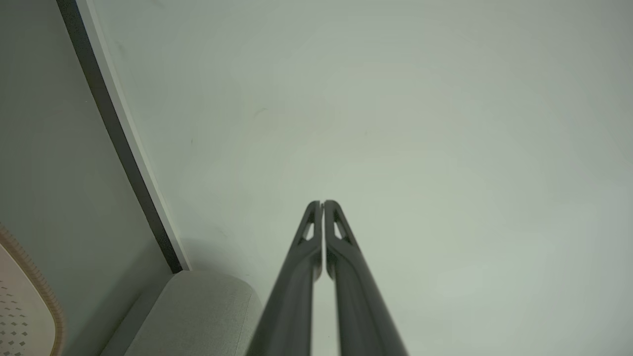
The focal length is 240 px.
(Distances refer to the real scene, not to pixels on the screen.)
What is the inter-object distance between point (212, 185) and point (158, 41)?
0.338 m

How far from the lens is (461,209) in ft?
2.216

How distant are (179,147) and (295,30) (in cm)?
38.1

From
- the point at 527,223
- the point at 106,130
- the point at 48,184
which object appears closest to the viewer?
the point at 48,184

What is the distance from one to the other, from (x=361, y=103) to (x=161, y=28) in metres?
0.427

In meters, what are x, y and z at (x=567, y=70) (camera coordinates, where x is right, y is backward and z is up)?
(0.532, -0.481, 0.251)

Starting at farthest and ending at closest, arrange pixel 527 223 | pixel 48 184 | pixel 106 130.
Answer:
1. pixel 527 223
2. pixel 106 130
3. pixel 48 184

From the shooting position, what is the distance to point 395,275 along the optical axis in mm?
820

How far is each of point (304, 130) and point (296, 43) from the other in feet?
0.581

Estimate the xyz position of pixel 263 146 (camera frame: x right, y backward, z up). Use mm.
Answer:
(-126, -586, 102)

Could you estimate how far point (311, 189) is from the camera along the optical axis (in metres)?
0.650

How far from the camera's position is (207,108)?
54.0cm

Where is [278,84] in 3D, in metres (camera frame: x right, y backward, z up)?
(-0.079, -0.513, 0.222)

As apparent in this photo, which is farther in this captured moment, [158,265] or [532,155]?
[158,265]

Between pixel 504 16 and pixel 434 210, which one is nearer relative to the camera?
pixel 504 16

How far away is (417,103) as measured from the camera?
0.530m

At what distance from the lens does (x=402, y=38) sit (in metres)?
0.465

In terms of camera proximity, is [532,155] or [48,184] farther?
[532,155]

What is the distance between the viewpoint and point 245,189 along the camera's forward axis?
65.1cm

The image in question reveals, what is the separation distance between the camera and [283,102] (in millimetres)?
531

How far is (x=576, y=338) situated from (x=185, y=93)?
179.5 cm

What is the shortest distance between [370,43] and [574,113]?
0.503m

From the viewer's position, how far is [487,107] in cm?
52.9
